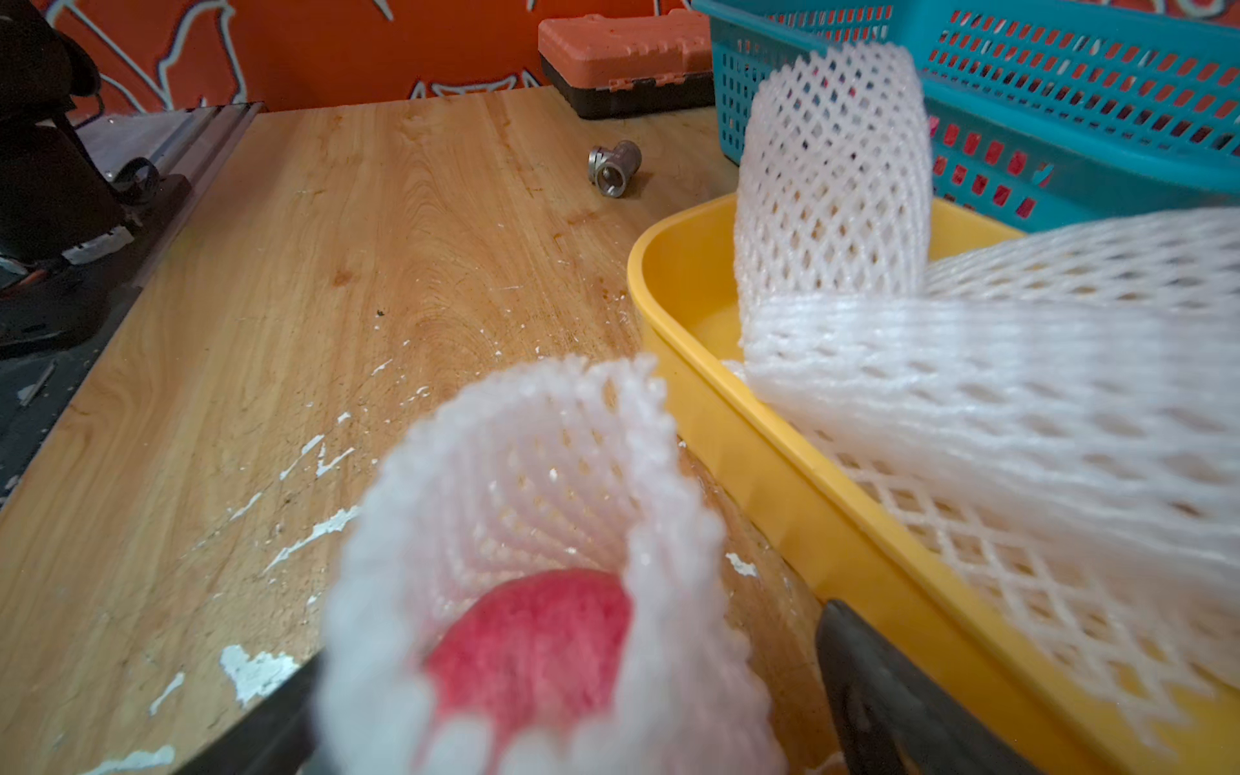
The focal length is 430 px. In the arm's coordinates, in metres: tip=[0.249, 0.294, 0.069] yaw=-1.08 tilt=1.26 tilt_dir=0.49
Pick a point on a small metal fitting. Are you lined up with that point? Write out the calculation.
Small metal fitting: at (614, 172)
Spot straight below the gripper: (604, 691)
Offset right in the image ≈ 0.002 m
Offset up in the image ≈ 0.322 m
Image right, in the arm's axes = (cos(yaw), sin(yaw)) = (cos(-1.08), sin(-1.08)) = (0.471, -0.882)
Image up, in the arm's axes = (-sin(yaw), cos(yaw)) = (0.882, 0.471)
Move = offset right * image right + offset up * image up = 0.002 * (0.471, -0.882) + 0.322 * (0.882, 0.471) = (0.285, 0.150) m
Goal = tip + move = (0.249, 0.294) + (0.285, 0.150) = (0.534, 0.444) m
Length of the move = sqrt(0.285^2 + 0.150^2) = 0.322 m
Lined up (within 0.02 m)? 0.322 >= 0.02, so no
